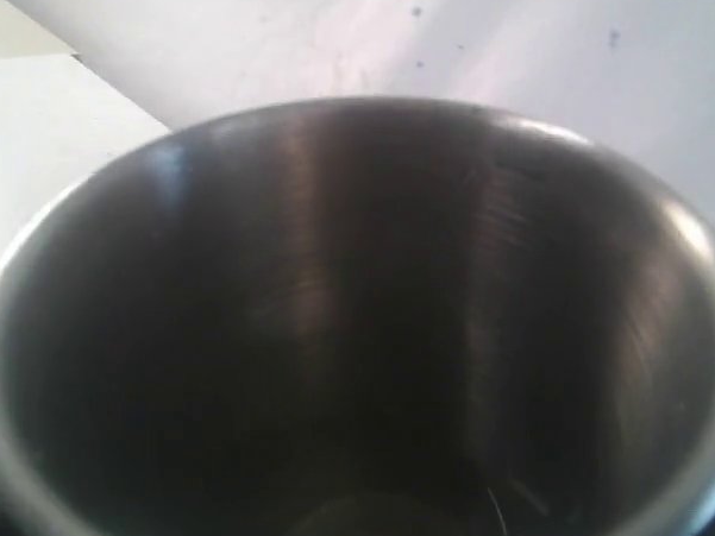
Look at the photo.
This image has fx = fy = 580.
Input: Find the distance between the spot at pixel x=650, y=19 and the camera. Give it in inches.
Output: 15.2in
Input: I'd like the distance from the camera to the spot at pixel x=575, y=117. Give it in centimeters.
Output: 44.6cm
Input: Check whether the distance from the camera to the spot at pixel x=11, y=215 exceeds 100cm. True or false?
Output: false
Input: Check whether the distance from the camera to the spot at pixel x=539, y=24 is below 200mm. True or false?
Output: false
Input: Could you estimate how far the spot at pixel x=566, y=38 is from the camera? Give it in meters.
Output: 0.429m
